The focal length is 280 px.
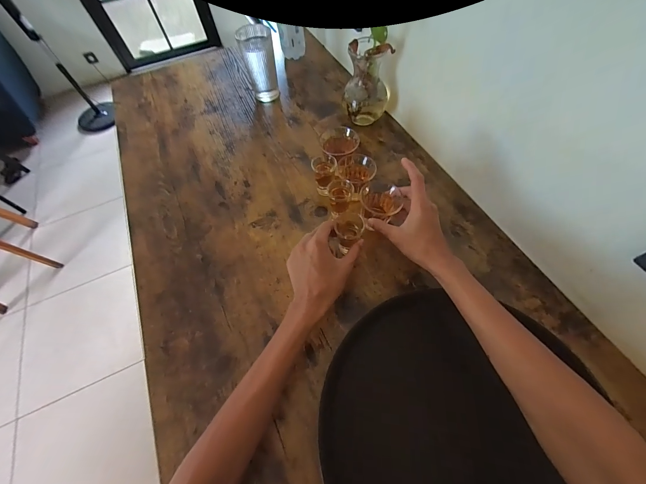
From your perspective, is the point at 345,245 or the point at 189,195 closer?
the point at 345,245

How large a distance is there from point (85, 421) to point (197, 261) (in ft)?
4.592

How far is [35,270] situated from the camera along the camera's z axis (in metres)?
1.774

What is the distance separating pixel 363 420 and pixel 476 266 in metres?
0.286

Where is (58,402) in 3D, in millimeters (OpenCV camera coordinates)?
(-1216, 741, 1283)

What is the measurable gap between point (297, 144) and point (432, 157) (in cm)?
28.4

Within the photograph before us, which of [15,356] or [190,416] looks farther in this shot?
[15,356]

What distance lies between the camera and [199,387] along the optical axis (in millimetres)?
381

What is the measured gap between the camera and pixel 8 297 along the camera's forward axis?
1674 mm

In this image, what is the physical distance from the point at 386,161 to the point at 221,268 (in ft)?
1.265

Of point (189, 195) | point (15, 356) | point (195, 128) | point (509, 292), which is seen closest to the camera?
point (509, 292)

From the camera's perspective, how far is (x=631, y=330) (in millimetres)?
357

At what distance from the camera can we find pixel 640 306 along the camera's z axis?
32.7cm

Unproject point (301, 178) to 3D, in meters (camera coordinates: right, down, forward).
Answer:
(-0.044, -0.128, 0.565)

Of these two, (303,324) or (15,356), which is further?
(15,356)

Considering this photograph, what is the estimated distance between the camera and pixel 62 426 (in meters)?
1.233

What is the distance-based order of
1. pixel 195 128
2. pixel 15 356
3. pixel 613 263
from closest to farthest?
pixel 613 263
pixel 195 128
pixel 15 356

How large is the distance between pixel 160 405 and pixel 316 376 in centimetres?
21.3

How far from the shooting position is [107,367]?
145.8cm

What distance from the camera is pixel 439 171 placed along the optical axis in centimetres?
55.1

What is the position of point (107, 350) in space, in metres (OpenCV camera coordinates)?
(-1.147, 0.579, 1.483)

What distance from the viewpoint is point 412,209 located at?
392 mm

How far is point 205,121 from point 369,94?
0.390m
